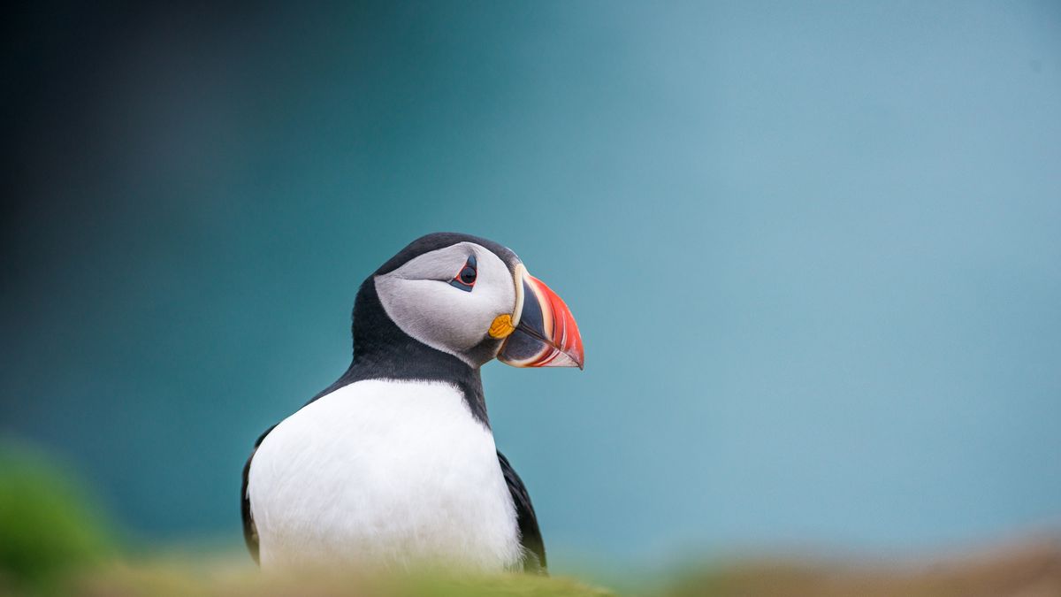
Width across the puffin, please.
10.4 cm

